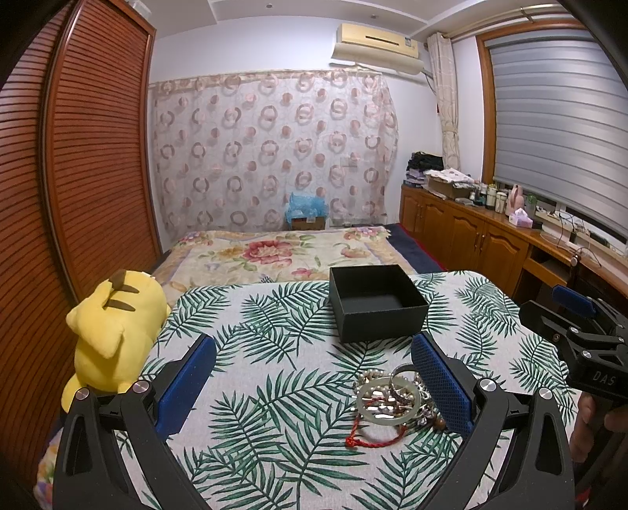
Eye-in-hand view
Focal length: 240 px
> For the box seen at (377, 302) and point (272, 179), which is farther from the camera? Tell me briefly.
My answer is point (272, 179).
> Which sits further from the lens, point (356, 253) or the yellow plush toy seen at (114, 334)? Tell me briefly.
I think point (356, 253).
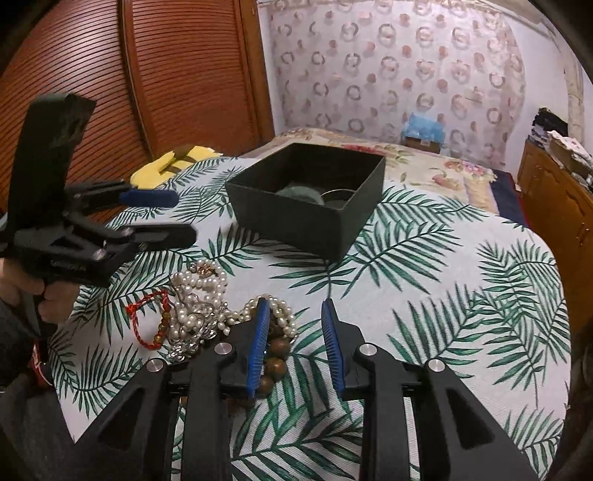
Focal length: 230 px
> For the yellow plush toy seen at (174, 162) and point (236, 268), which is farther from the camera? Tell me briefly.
My answer is the yellow plush toy seen at (174, 162).
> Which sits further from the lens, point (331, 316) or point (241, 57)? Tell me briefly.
I think point (241, 57).
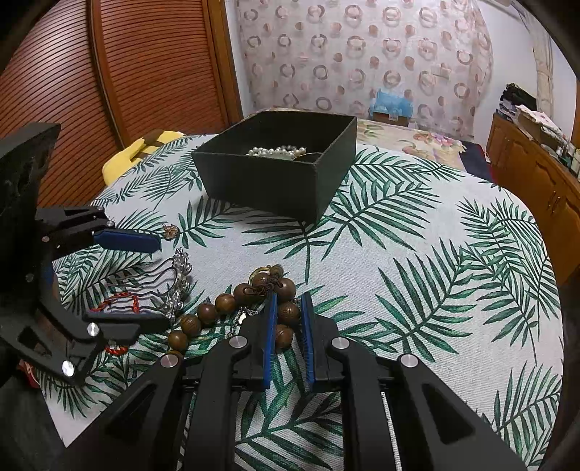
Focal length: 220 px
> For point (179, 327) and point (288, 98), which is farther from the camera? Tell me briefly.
My answer is point (288, 98).
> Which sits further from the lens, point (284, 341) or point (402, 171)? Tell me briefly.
I think point (402, 171).
